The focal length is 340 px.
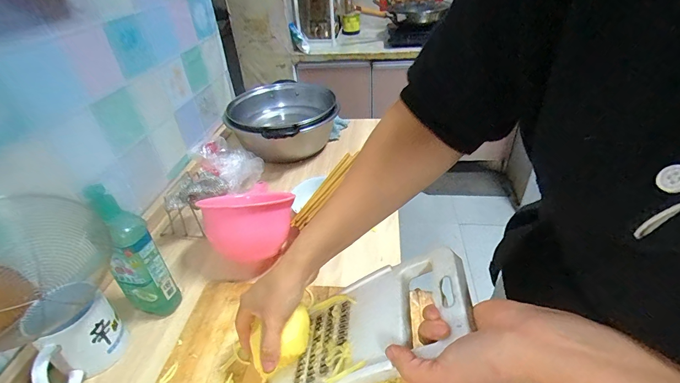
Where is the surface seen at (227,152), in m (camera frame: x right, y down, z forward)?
(-0.249, -0.086, 0.748)

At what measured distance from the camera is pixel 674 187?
14.9cm

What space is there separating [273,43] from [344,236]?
160.2 cm

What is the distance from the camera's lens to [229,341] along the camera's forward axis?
0.445 metres

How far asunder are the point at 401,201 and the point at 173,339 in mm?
391

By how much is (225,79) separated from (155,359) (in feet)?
2.689

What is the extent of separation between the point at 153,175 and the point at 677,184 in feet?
2.524

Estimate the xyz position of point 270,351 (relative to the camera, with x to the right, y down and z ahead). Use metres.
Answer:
(-0.069, 0.158, 0.334)

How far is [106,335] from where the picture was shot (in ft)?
1.411

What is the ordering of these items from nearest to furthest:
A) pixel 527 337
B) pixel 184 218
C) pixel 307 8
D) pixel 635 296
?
1. pixel 527 337
2. pixel 635 296
3. pixel 184 218
4. pixel 307 8

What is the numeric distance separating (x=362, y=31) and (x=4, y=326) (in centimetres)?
196.5

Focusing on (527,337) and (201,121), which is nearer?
(527,337)

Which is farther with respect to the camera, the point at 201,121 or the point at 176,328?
the point at 201,121

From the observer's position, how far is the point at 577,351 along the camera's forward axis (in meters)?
0.196

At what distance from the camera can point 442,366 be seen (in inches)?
8.89

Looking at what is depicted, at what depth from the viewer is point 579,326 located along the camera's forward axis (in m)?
0.207

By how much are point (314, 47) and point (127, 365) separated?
1.605 metres

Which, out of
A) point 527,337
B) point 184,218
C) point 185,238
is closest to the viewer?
point 527,337

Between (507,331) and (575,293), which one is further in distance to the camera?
(575,293)

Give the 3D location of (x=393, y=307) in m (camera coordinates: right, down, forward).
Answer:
(0.049, 0.106, 0.307)

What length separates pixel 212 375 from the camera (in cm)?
41.3

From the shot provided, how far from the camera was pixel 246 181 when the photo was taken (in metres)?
0.726

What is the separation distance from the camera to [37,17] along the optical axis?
46.2cm
